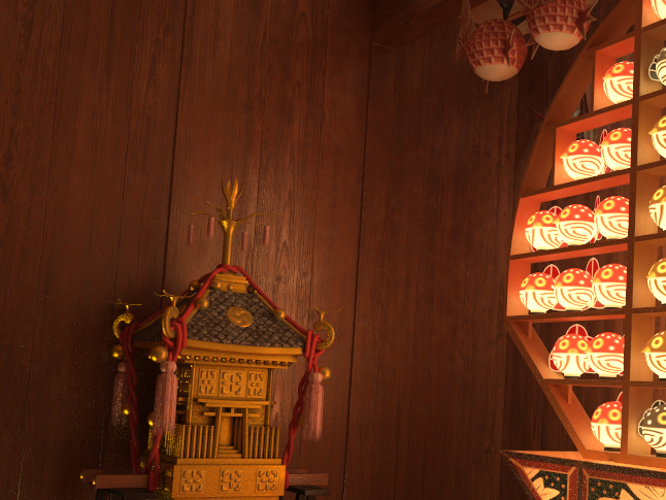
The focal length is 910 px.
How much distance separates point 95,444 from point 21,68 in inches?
52.2

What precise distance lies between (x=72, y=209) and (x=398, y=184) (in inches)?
53.6

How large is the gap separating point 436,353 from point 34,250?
170cm

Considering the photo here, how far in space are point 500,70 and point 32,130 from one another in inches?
63.9

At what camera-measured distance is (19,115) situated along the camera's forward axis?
331 centimetres

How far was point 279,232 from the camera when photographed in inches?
146

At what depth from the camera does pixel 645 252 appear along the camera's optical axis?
272 centimetres

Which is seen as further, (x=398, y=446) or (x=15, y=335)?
(x=398, y=446)

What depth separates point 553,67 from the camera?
13.6 ft

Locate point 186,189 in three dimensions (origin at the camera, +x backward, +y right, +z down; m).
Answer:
(-3.54, -0.55, -0.22)

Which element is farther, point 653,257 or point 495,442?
point 495,442

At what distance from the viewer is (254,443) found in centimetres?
306

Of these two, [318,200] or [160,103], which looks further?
[318,200]

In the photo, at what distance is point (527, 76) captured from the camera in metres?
4.32

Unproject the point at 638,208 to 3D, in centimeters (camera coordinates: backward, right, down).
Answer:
(-272, 93, -13)

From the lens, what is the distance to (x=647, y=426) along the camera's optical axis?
2.53 meters

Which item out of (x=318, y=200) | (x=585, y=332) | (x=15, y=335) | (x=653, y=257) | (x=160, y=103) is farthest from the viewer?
(x=318, y=200)

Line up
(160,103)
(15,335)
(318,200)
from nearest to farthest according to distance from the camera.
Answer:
(15,335) → (160,103) → (318,200)

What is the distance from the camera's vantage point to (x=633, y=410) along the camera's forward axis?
2.63 metres

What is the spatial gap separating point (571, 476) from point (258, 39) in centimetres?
213

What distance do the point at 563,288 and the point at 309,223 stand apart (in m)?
1.21

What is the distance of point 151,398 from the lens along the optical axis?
3404 mm

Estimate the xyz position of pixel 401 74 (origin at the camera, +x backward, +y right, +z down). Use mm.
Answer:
(-4058, 305, -769)
